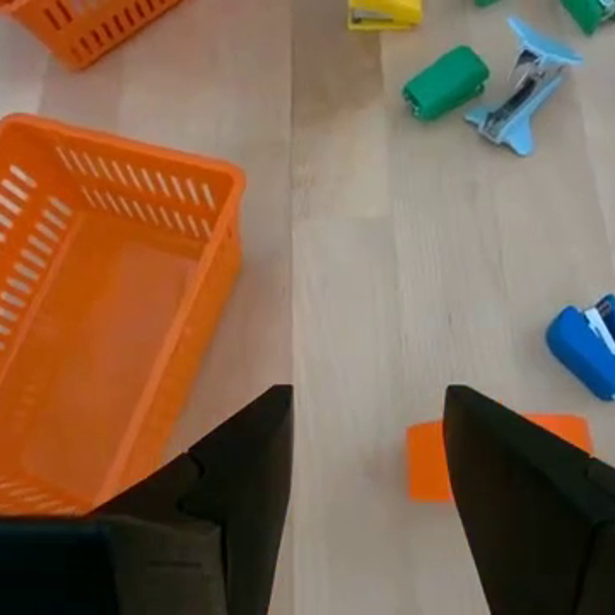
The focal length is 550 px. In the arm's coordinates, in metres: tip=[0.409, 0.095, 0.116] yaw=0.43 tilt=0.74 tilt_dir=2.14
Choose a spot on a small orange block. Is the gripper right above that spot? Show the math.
Small orange block: at (431, 484)
Going straight down, the gripper lands at: (380, 472)
Offset right in the picture ≈ 0.016 m
Offset up in the picture ≈ -0.008 m
Picture right, in the arm's axes = (cos(yaw), sin(yaw)) = (cos(0.43), sin(0.43)) = (0.909, 0.417)
Picture up, in the arm's axes = (-sin(yaw), cos(yaw)) = (-0.417, 0.909)
Move = offset right × picture right + offset up × picture up = 0.016 × (0.909, 0.417) + (-0.008) × (-0.417, 0.909) = (0.018, -0.001) m
Target = tip + move = (0.409, 0.095) + (0.018, -0.001) = (0.427, 0.094) m
Distance to move = √(0.018² + (-0.001)²) = 0.018 m
Lined up (within 0.02 m)? 0.018 < 0.02, so yes
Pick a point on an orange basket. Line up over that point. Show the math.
Orange basket: at (9, 407)
Going straight down, the gripper lands at: (380, 472)
Offset right in the picture ≈ -0.165 m
Offset up in the picture ≈ 0.029 m
Picture right, in the arm's axes = (cos(yaw), sin(yaw)) = (cos(0.43), sin(0.43)) = (0.909, 0.417)
Picture up, in the arm's axes = (-sin(yaw), cos(yaw)) = (-0.417, 0.909)
Move = offset right × picture right + offset up × picture up = -0.165 × (0.909, 0.417) + 0.029 × (-0.417, 0.909) = (-0.162, -0.042) m
Target = tip + move = (0.409, 0.095) + (-0.162, -0.042) = (0.247, 0.053) m
Distance to move = √((-0.162)² + (-0.042)²) = 0.167 m
Lined up already (within 0.02 m)? 0.167 ≥ 0.02, so no
